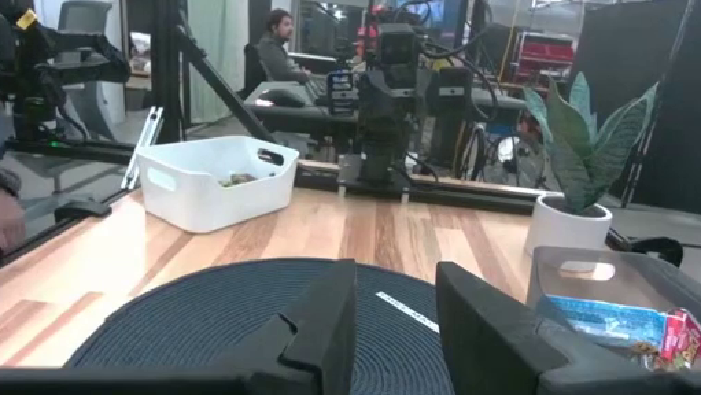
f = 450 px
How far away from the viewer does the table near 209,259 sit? approximately 19.5 in
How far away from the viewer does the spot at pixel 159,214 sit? approximately 22.9 in
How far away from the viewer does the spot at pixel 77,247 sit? approximately 19.3 in
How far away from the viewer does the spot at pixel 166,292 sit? approximately 16.6 in
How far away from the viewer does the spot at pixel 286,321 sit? approximately 2.9 in
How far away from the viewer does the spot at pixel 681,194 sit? approximately 139.5 in
